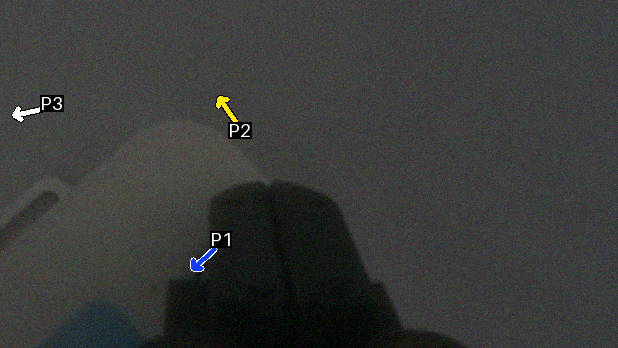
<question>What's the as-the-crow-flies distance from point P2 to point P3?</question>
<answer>approx. 0.041 m</answer>
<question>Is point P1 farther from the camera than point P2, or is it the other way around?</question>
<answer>point P2</answer>
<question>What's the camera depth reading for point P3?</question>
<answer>approx. 0.135 m</answer>
